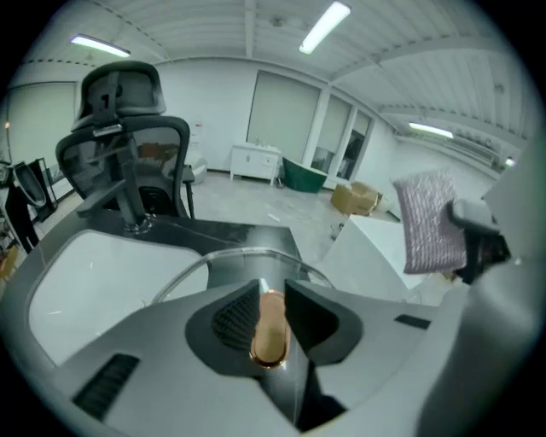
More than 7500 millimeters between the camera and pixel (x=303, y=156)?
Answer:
no
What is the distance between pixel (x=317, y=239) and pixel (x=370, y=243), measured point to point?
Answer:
about 87 centimeters
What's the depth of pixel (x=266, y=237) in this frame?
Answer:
about 31 centimeters
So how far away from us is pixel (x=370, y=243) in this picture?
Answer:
about 79 centimeters
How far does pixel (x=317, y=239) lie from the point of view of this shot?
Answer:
about 165 centimeters
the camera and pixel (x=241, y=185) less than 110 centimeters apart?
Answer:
no
